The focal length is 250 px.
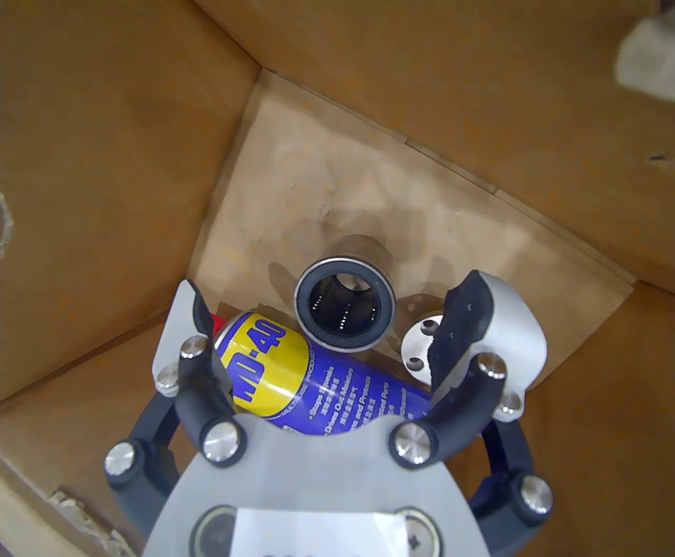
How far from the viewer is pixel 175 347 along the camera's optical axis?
86mm

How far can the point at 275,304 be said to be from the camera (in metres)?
0.21

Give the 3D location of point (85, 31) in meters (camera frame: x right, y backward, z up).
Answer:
(-0.087, -0.076, 0.085)

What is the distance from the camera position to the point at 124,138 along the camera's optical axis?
4.47 inches

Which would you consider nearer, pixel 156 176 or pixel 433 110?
pixel 433 110

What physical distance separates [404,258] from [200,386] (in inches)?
5.70

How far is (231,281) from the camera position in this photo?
0.707 ft

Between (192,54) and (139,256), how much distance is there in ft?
0.40

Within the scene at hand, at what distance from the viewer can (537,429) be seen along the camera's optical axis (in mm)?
158

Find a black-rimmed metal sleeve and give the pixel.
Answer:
(346,306)

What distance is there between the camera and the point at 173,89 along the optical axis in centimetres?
12.1

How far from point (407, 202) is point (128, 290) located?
0.20 meters

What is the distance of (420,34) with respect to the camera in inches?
2.36

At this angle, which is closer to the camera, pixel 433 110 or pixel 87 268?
pixel 433 110

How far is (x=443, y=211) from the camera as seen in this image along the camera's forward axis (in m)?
0.16

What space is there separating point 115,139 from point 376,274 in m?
0.14

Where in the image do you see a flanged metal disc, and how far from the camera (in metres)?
(416, 345), 0.168 metres

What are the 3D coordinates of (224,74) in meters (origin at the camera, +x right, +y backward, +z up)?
(-0.062, -0.142, 0.115)

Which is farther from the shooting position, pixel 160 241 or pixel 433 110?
pixel 160 241
